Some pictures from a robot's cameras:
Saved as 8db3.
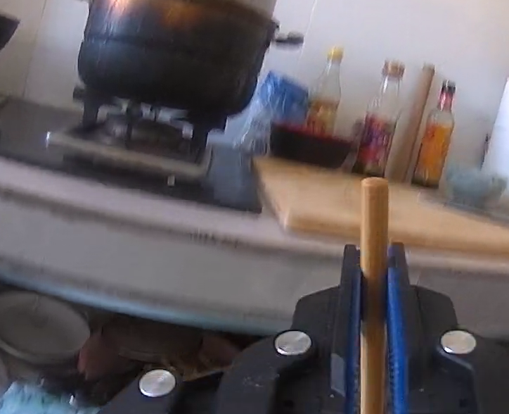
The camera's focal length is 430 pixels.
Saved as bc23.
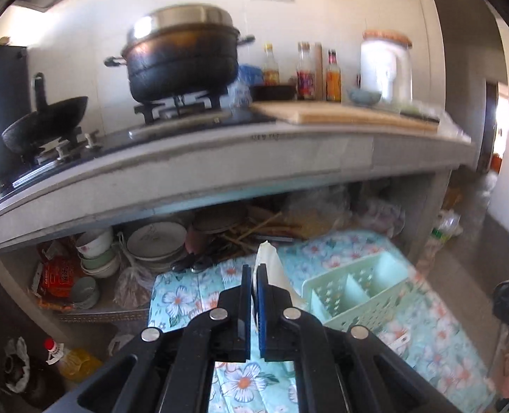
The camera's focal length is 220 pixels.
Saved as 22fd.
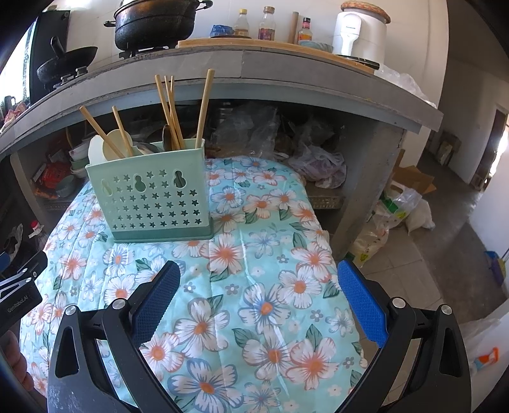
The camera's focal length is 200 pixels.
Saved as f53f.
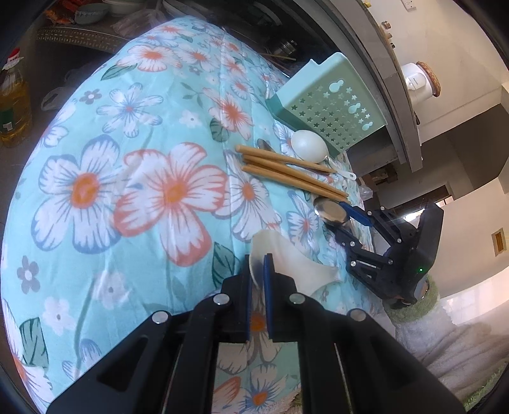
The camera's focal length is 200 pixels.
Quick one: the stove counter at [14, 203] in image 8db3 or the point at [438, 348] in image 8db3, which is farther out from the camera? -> The stove counter at [14, 203] in image 8db3
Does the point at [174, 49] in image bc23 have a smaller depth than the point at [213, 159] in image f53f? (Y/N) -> N
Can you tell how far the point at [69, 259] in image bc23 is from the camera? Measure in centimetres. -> About 55.8 centimetres
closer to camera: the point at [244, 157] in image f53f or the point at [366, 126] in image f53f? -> The point at [244, 157] in image f53f
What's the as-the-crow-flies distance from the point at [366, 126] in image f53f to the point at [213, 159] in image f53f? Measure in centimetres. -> About 30.6 centimetres
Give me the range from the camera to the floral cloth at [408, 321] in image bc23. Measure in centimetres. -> About 27.7 centimetres
